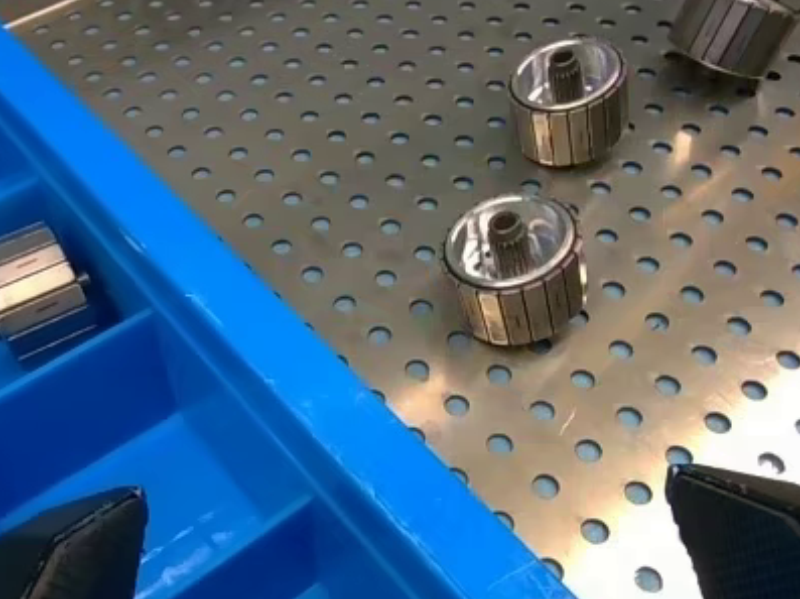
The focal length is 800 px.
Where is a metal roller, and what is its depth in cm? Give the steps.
Position in the image: (728, 29)
Edge pixels: (685, 1), (779, 48)
Size in pixels = √((779 - 685)² + (48 - 1)²) = 105 px
True size ≈ 3.7 cm
Distance = focal length · true size / size in pixels = 800 · 3.7 / 105 = 28.2 cm
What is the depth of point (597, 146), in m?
0.271
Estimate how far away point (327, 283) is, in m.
0.247
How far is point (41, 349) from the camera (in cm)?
20.1
